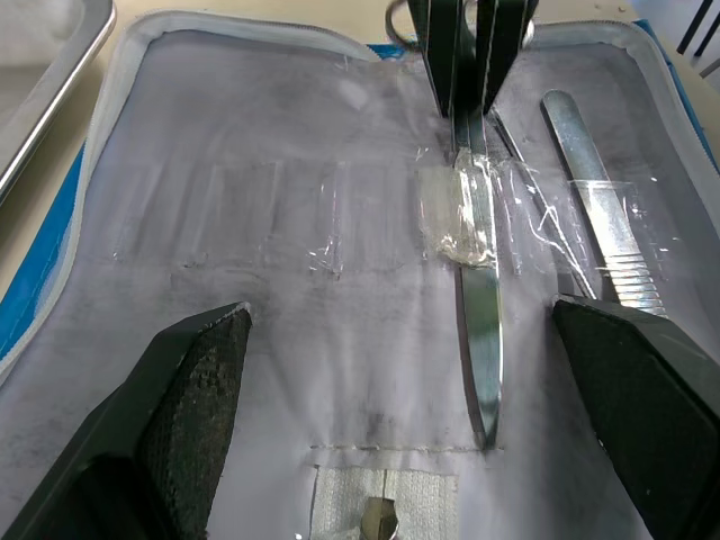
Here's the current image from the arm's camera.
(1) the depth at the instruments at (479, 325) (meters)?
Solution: 0.098 meters
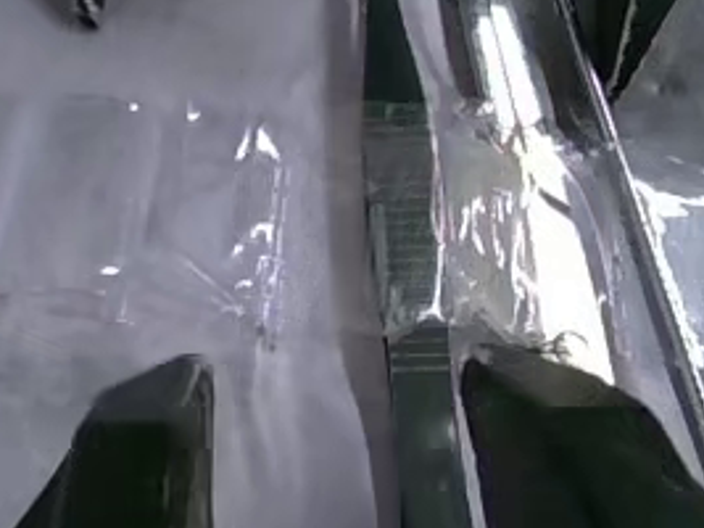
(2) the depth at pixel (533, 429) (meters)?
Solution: 0.081 meters
